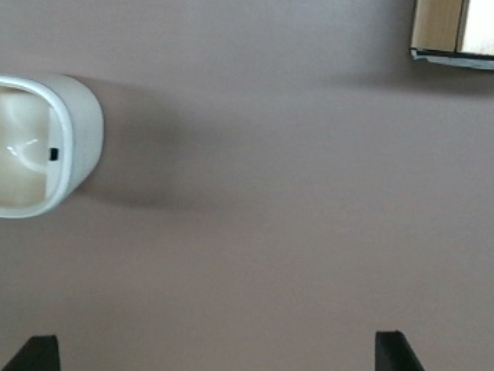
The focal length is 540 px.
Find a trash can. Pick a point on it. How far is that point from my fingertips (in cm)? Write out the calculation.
Where the fingertips would meet: at (223, 328), depth ≈ 15.5 cm
Trash can: at (6, 144), depth ≈ 57.8 cm
Forward = object depth − fingertip depth = 57.8 − 15.5 = 42.3 cm
Right of the fingertips ≈ -26.3 cm
Down from the fingertips ≈ -5.3 cm
Distance = √(forward² + right² + down²) = √(42.3² + (-26.3)² + (-5.3)²) = 50.1 cm
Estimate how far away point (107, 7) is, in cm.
58.1
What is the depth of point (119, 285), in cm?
64.2
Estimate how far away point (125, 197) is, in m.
0.621
